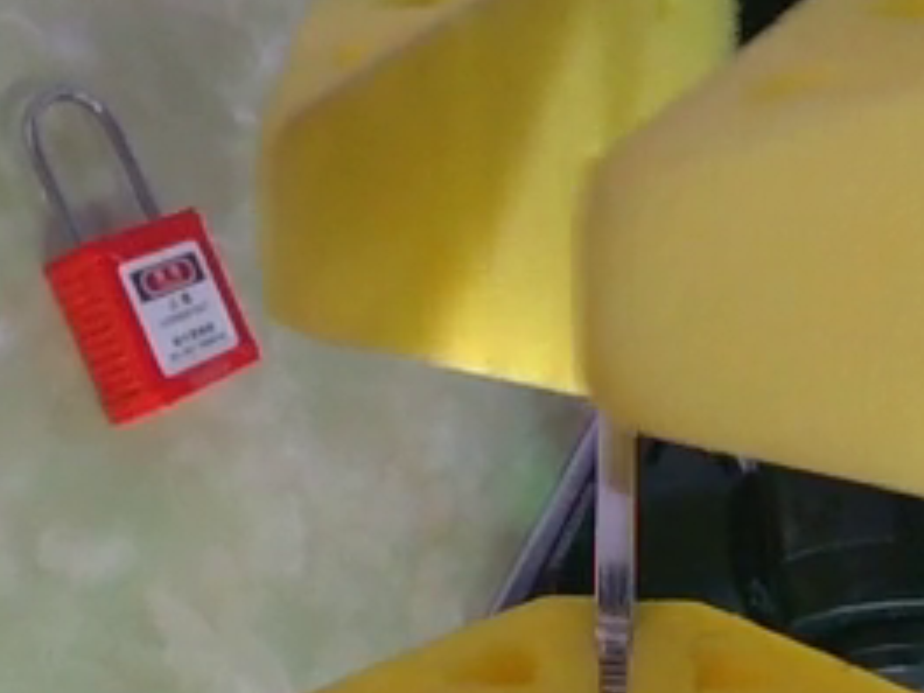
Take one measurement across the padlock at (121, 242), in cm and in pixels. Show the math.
Real size ≈ 4.0 cm
Edge pixels: (45, 275), (193, 211)
Apparent size = √((193 - 45)² + (275 - 211)²) = 161 px
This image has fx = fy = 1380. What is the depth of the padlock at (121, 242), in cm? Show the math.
Depth = focal length × real size / apparent size = 1380 × 4.0 / 161 = 34.3 cm
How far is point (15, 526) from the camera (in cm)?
31.5
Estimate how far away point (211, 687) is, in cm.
34.1
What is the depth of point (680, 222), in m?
0.071
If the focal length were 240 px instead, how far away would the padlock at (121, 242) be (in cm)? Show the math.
Depth = focal length × real size / apparent size = 240 × 4.0 / 161 = 6.0 cm
